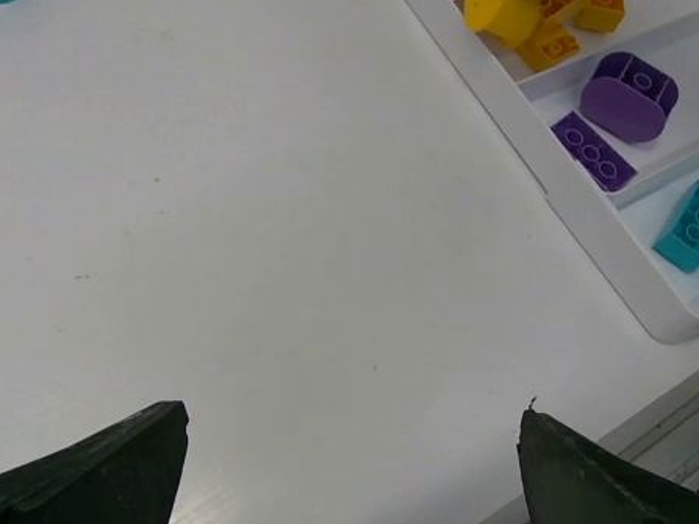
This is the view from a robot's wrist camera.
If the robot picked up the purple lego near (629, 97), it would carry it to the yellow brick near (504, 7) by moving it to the left in the frame.
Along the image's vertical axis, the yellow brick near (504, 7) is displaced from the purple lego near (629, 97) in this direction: up.
